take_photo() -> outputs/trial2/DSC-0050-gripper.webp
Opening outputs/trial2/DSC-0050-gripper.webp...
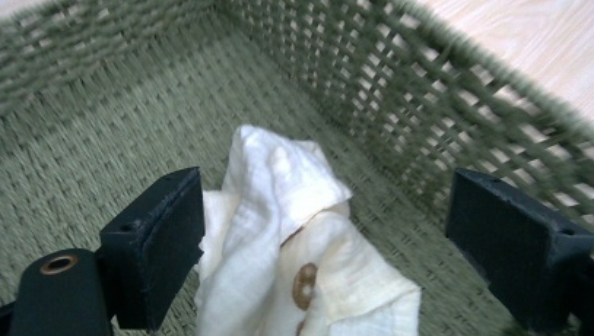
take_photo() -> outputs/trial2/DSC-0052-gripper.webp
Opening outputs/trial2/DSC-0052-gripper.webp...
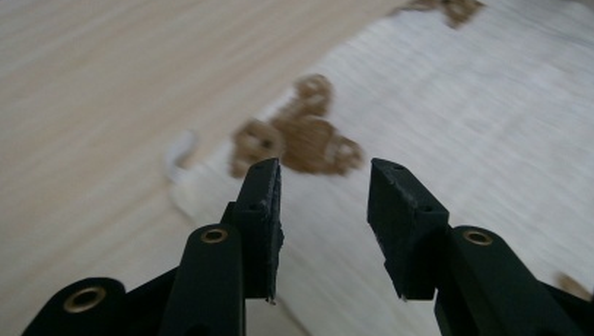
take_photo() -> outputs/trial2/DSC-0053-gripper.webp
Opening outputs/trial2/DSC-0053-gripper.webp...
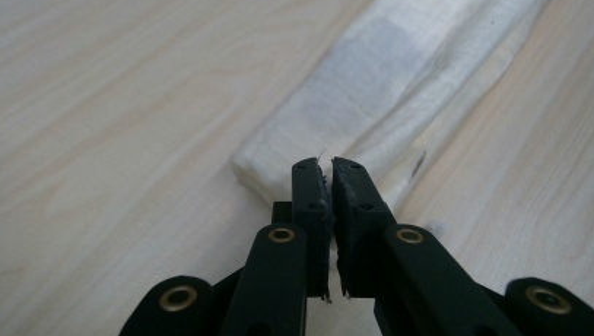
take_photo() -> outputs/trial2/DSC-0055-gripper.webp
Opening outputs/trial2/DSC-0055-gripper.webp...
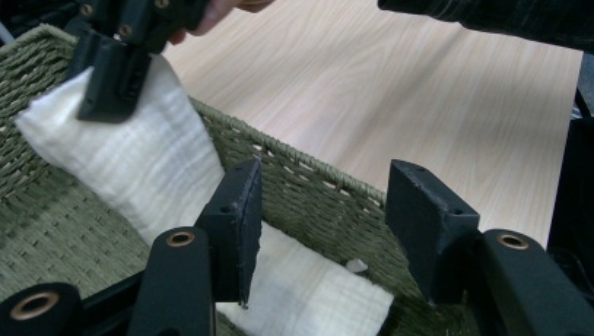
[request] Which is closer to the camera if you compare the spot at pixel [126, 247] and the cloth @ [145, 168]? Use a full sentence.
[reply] Between the cloth @ [145, 168] and the spot at pixel [126, 247], the nearer to the camera turns out to be the cloth @ [145, 168].
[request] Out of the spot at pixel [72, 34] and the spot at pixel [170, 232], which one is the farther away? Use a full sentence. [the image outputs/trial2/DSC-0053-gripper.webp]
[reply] Ranking the spot at pixel [72, 34] and the spot at pixel [170, 232] by depth, the farther comes out as the spot at pixel [72, 34].
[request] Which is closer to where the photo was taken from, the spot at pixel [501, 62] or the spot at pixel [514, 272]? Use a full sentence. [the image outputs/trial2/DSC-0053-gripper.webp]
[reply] When the spot at pixel [501, 62] and the spot at pixel [514, 272] are compared by distance to the camera, the closer is the spot at pixel [514, 272].
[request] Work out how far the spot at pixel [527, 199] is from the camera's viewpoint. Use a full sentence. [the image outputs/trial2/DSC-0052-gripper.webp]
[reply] The distance between the lens and the spot at pixel [527, 199] is 161 mm.
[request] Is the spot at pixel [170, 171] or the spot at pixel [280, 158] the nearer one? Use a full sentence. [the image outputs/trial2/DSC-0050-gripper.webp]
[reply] The spot at pixel [170, 171] and the spot at pixel [280, 158] differ in depth, and the closer of them is the spot at pixel [280, 158].
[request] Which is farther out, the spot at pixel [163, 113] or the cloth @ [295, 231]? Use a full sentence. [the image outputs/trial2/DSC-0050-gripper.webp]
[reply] Of the spot at pixel [163, 113] and the cloth @ [295, 231], the one with the larger depth is the spot at pixel [163, 113].
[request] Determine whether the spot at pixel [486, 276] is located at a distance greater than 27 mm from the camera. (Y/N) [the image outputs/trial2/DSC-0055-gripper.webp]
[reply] Y
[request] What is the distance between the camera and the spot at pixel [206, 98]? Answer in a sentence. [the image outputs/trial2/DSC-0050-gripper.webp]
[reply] The camera's distance to the spot at pixel [206, 98] comes out to 257 mm.
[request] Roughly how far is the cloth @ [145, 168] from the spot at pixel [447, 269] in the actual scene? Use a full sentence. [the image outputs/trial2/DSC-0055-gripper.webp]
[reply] distance from the cloth @ [145, 168] to the spot at pixel [447, 269] is roughly 163 mm
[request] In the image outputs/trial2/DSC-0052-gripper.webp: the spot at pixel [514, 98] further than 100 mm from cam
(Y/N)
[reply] Y
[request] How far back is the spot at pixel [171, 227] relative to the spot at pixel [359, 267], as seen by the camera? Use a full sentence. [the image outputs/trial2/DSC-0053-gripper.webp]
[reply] Depth-wise, the spot at pixel [171, 227] exceeds the spot at pixel [359, 267] by 60 mm.
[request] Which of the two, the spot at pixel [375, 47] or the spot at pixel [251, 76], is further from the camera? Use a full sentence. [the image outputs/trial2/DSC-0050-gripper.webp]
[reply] Of the two, the spot at pixel [375, 47] and the spot at pixel [251, 76], the farther is the spot at pixel [251, 76].
